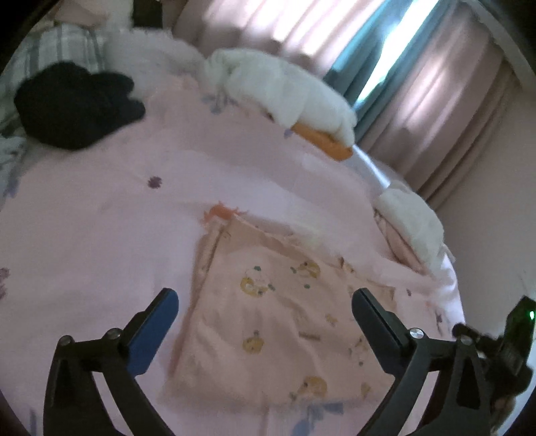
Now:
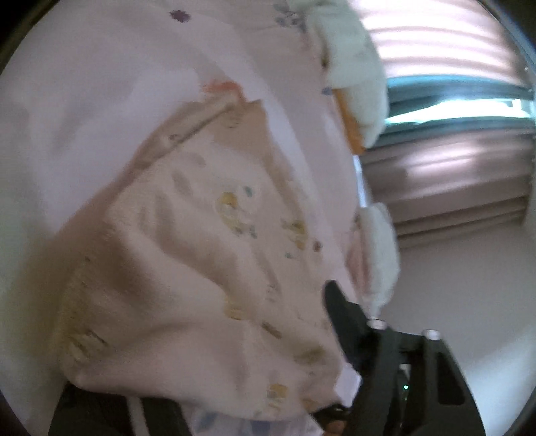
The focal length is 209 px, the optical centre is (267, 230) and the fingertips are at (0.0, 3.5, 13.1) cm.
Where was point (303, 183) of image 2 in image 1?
[305, 227]
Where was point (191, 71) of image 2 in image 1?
[188, 217]
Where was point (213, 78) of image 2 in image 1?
[202, 212]
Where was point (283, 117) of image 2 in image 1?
[270, 184]
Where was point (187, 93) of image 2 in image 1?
[195, 233]
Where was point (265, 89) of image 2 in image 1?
[243, 175]
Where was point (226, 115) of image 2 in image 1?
[222, 236]
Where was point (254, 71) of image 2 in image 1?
[225, 170]
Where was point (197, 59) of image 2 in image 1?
[186, 207]
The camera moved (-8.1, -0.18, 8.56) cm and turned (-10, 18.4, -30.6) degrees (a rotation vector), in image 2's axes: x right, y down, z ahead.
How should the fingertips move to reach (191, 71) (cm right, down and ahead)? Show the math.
Match in image 1: (188, 217)
Lens distortion: too large to triangulate
Depth ≈ 11.6 cm
Right of the camera ≈ -5.8 cm
Down from the camera ≈ -12.0 cm
From the fingertips = (right, down, depth) - fingertips = (-5.8, -12.0, 11.6) - (0.0, 3.5, 13.1) = (-5.8, -15.5, -1.5) cm
If I closed now, would that point be between the fingertips? no
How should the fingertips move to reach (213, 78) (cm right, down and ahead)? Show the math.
Match in image 1: (202, 212)
Lens distortion: too large to triangulate
Depth ≈ 13.9 cm
Right of the camera ≈ -4.6 cm
Down from the camera ≈ -13.0 cm
From the fingertips = (right, down, depth) - fingertips = (-4.6, -13.0, 13.9) - (0.0, 3.5, 13.1) = (-4.6, -16.5, 0.8) cm
If I closed now, would that point be between the fingertips? no
